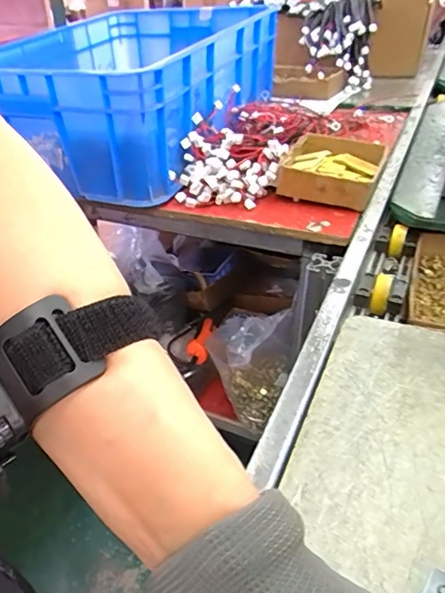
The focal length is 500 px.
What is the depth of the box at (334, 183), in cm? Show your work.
Edges: (280, 162), (377, 180)
Physical size ≈ 15.3 cm
Size in the image = √((377 - 280)² + (180 - 162)²) = 99 px
Distance = focal length · physical size / size in the image = 500 · 15.3 / 99 = 77.3 cm
